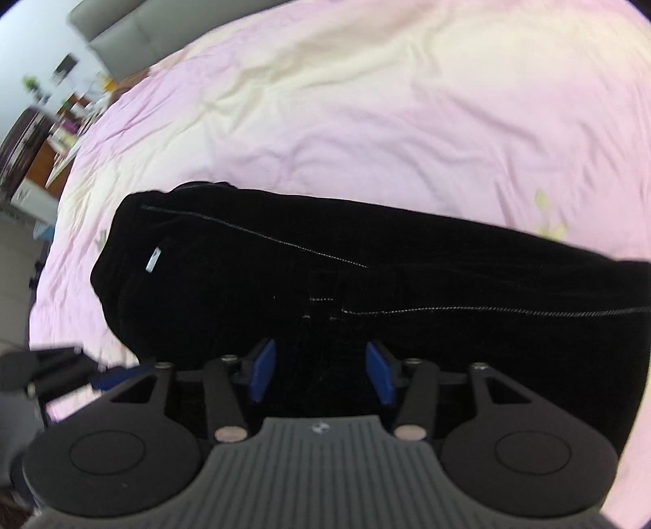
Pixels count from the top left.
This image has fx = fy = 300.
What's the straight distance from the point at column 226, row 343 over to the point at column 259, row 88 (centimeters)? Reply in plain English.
The distance from the point at column 226, row 343 to the point at column 259, row 88 is 38.5 centimeters.

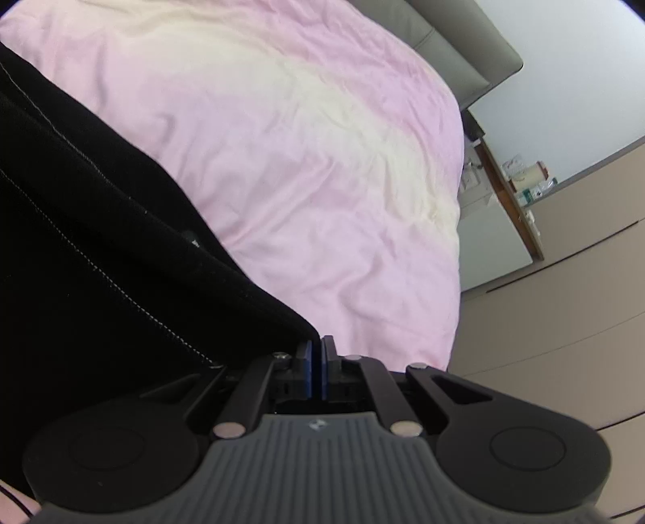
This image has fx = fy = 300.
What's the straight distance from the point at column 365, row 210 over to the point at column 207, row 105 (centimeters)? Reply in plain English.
The distance from the point at column 365, row 210 to the point at column 207, row 105 is 23.4 centimeters.

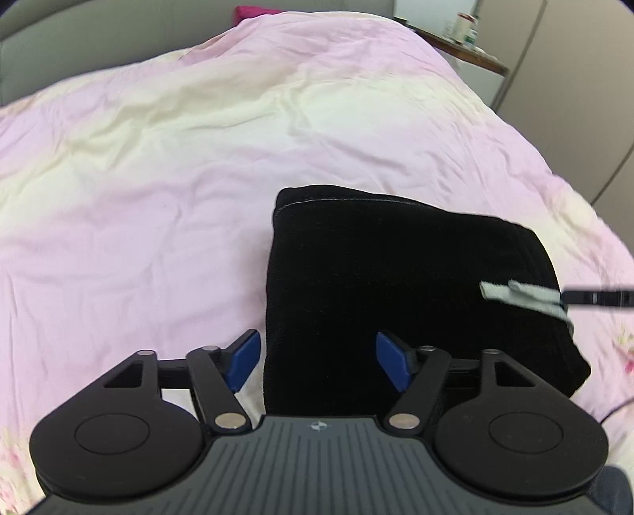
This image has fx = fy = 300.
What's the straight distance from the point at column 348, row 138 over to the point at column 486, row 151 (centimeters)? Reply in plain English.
The distance from the point at column 348, row 138 to the point at column 486, row 151 is 33.8 centimeters.

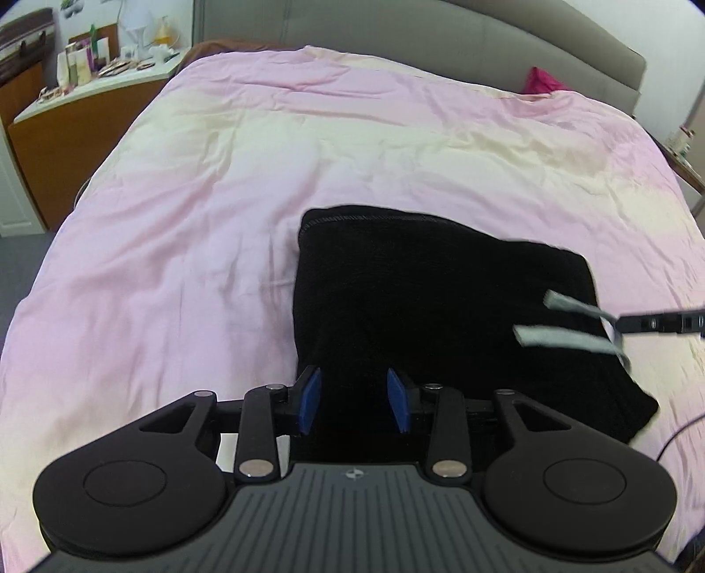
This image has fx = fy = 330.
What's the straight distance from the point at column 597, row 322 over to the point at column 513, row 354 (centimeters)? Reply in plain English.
The distance from the point at column 597, row 322 to the point at column 513, row 354 is 12.3 centimeters.

